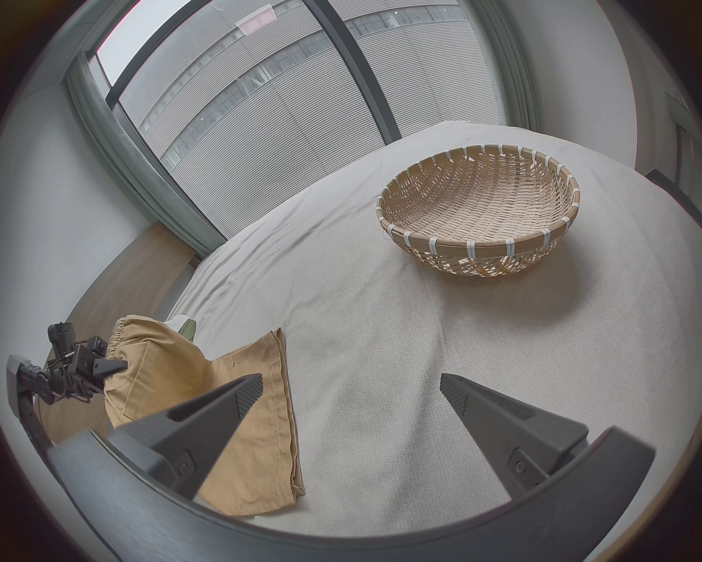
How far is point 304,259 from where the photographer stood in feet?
1.431

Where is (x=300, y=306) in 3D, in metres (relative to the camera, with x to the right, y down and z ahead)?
(-0.088, 0.044, 0.330)

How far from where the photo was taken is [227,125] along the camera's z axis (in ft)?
2.730

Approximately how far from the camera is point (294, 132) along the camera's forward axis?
37.23 inches

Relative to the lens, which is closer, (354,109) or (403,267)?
(403,267)

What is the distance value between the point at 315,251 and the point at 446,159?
13.26 inches

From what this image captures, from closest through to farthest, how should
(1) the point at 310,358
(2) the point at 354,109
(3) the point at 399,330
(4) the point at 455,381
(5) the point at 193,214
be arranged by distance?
(4) the point at 455,381
(3) the point at 399,330
(1) the point at 310,358
(2) the point at 354,109
(5) the point at 193,214

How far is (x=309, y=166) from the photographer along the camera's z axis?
108.9 cm

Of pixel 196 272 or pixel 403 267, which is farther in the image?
pixel 196 272

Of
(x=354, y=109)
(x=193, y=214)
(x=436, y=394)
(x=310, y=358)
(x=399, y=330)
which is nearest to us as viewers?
(x=436, y=394)

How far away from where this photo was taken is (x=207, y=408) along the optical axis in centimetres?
4.9

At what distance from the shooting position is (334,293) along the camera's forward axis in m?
0.310

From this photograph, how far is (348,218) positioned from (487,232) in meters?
0.321

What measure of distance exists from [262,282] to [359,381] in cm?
37.7

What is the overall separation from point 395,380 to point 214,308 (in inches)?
23.71

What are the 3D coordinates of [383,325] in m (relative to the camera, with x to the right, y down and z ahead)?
(0.041, 0.053, 0.226)

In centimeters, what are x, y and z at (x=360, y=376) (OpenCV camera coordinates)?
(1.2, 10.4, 19.6)

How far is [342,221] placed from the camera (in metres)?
0.475

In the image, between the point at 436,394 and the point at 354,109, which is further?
the point at 354,109

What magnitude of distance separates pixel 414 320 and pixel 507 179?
29.9cm

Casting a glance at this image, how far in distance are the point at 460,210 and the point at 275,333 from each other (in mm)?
376

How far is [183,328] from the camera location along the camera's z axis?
0.507m

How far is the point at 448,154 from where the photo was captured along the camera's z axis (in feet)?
0.934
